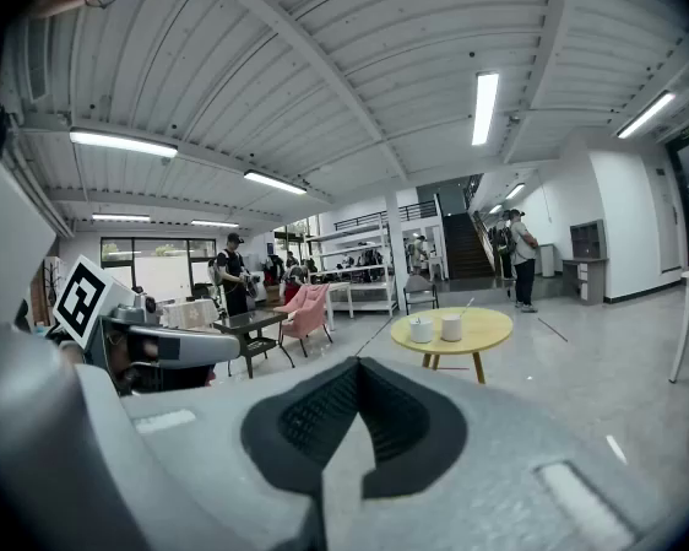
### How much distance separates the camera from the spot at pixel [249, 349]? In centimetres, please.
187.1 cm

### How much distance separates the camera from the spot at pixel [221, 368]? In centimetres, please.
208.9 cm

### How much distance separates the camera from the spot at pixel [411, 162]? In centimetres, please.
317.2 cm

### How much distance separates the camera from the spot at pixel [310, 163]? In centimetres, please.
297.2 cm

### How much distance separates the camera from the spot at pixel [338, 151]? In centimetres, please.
267.7 cm

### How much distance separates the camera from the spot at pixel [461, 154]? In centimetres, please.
276.0 cm

